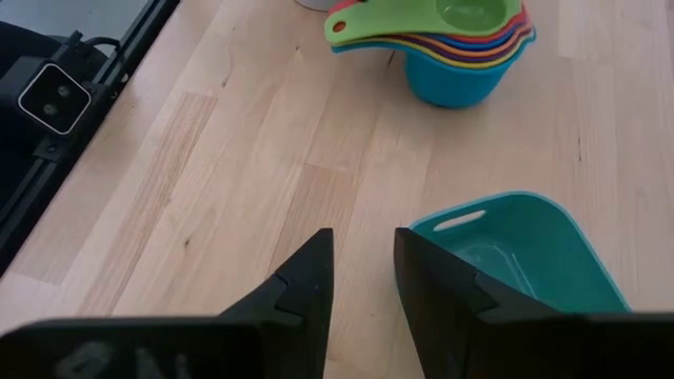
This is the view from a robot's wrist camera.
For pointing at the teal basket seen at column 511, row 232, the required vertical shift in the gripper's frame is down.
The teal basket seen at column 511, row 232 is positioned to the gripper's right.
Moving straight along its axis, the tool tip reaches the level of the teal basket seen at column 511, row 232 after 10 cm.
